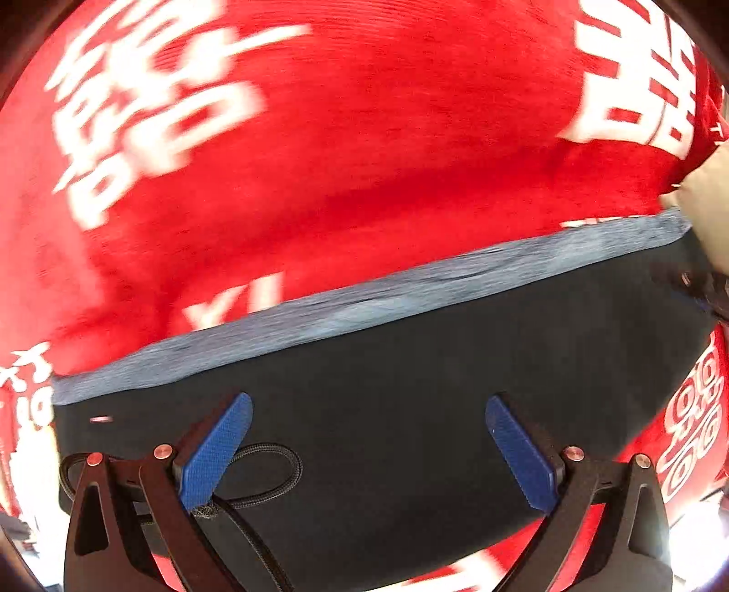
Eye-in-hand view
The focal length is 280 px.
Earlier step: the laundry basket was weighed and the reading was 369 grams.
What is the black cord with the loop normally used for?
Tightening or tying a garment
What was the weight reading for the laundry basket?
369 grams
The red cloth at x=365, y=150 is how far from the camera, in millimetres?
144
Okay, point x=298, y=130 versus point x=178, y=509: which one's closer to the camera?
point x=178, y=509
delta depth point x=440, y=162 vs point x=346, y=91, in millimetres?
60
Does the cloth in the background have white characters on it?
Yes, it does
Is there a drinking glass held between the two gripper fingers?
No, there is no drinking glass between the gripper fingers.
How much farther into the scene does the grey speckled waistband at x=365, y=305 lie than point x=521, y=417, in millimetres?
79
